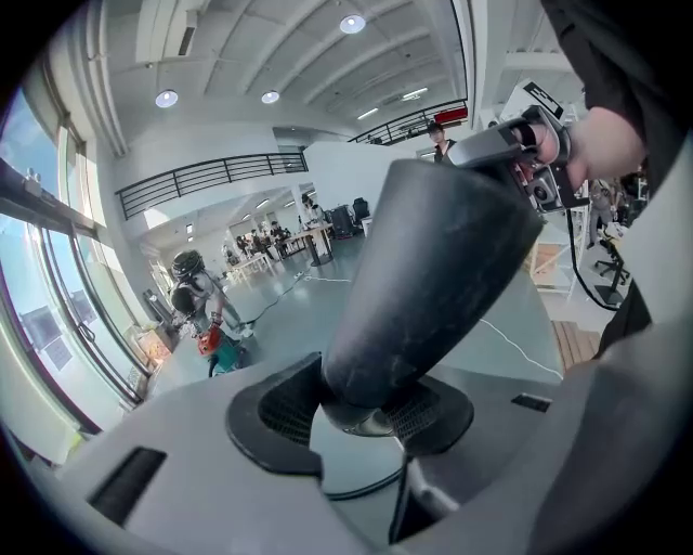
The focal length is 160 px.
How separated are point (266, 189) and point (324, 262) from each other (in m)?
3.499

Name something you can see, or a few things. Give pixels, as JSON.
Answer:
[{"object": "nozzle", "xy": [433, 271]}]

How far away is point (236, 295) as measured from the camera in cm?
344.6

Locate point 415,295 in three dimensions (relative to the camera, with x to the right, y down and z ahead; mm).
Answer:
(27, 8, 62)

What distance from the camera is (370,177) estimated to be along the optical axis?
181.24 inches

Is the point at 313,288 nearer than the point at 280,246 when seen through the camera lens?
Yes

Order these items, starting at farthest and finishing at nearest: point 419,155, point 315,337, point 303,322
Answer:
point 419,155 → point 303,322 → point 315,337

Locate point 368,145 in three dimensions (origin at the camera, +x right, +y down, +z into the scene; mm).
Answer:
(644, -3866, 4127)

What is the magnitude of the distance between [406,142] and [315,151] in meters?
3.221

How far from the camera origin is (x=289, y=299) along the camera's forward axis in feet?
7.987

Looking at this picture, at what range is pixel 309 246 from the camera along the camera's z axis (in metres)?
3.444

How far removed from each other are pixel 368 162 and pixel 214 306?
521.0 centimetres

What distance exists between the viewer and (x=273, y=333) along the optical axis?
1.745 m

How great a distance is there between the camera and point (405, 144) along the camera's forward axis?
450.1 centimetres

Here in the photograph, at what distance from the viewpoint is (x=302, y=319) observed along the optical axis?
6.079 feet

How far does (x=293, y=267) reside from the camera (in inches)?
160.02

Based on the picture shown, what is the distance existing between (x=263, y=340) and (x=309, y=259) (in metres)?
2.871

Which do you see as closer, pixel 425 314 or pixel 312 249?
pixel 425 314
